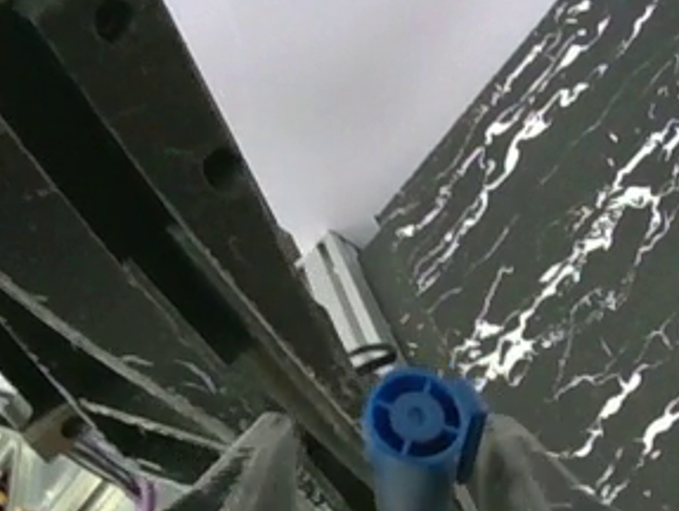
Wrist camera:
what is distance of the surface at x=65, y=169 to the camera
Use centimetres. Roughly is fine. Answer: 17 cm
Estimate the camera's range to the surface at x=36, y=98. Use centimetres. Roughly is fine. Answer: 17 cm
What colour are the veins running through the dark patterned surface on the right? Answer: White
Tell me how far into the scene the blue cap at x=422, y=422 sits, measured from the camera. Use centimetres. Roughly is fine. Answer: 12 cm
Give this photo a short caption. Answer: Gripper holding a blue object by a marbled surface
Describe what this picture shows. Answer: A close-up wrist-camera view shows a gripper holding a blue round-ended object near a black marble-patterned surface with white veins, next to a dark metal frame and a plain pale surface.
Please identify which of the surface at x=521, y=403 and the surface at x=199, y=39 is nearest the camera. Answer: The surface at x=521, y=403
